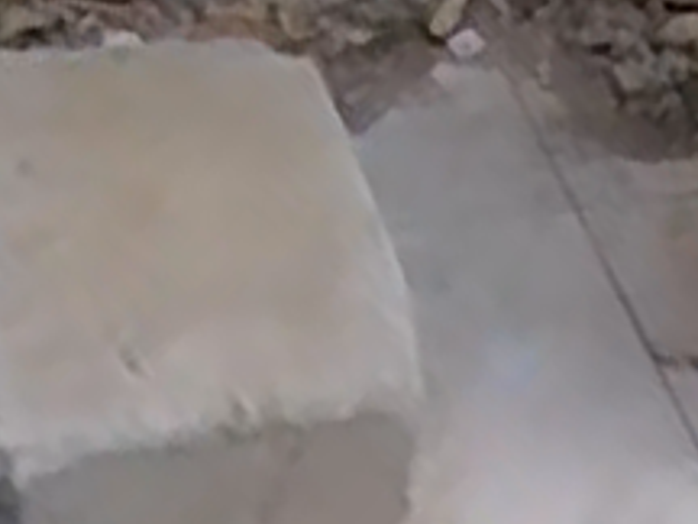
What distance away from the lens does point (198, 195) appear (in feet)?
3.29

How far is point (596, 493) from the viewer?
1.14 metres

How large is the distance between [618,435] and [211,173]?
0.30 m

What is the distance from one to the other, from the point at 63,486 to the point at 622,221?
1.932ft

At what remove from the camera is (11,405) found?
0.89 meters

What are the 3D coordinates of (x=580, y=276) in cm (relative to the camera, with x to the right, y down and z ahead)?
(14.5, 1.0, 131.1)

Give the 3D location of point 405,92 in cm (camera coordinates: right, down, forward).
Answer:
(4.0, -12.2, 150.6)

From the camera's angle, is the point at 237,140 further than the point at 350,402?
Yes

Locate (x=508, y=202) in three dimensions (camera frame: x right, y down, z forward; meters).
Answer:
(0.107, -0.040, 1.396)

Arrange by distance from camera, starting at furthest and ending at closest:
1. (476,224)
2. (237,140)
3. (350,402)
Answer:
1. (476,224)
2. (237,140)
3. (350,402)

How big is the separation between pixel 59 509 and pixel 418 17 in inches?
30.60

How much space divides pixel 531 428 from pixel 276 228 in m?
0.26

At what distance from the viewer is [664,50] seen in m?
1.52

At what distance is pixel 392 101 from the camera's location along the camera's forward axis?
4.917ft

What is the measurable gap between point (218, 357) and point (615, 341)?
1.330ft

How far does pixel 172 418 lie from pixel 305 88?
25.3 centimetres

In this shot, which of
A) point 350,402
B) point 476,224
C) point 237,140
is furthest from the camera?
point 476,224

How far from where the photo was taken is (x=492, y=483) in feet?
3.70

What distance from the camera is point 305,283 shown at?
0.94 meters

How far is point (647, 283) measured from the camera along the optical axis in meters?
1.31

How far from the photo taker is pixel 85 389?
90.1 centimetres
